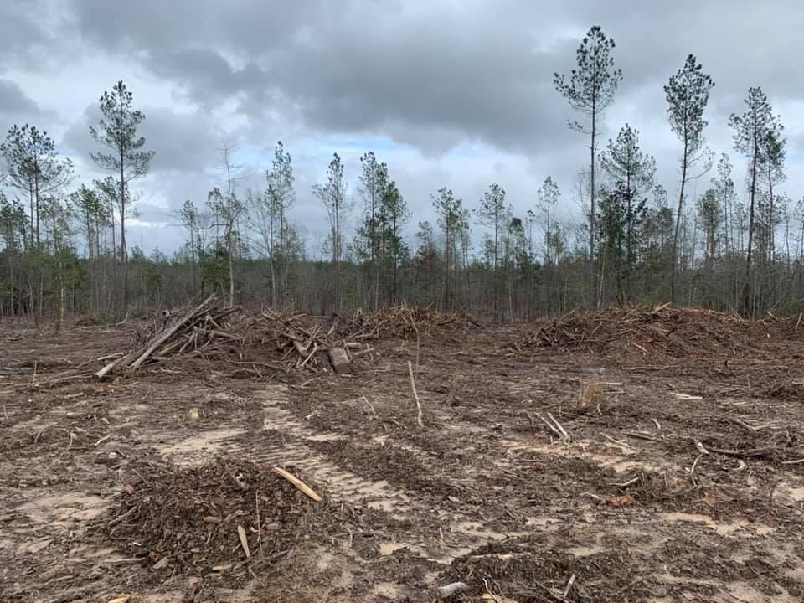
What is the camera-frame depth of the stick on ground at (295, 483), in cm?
403.9
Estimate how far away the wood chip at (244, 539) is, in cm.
332.6
